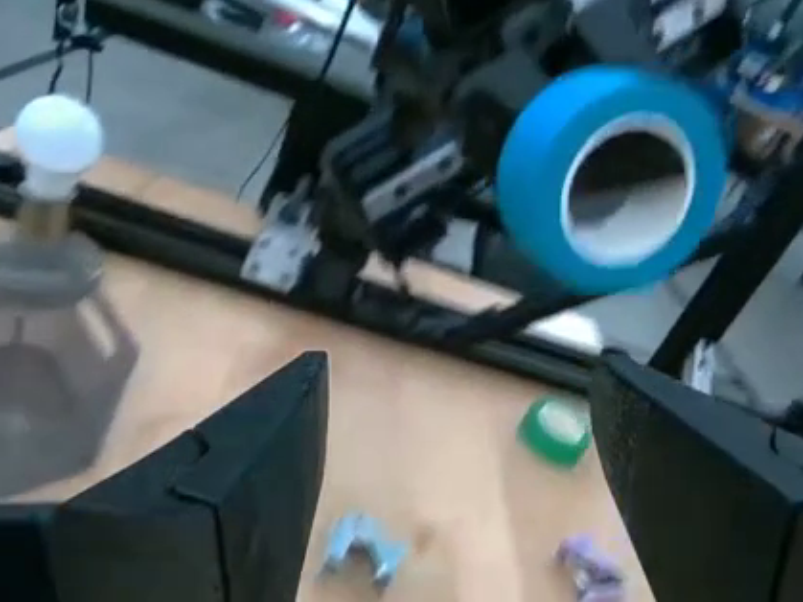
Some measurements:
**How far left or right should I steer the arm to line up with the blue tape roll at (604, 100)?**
right: 1.7 inches

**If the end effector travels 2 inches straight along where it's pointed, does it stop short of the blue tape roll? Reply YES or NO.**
YES

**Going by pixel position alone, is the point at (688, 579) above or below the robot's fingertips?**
below

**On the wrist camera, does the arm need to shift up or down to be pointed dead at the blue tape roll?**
up

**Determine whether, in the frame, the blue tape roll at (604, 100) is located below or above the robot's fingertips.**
above

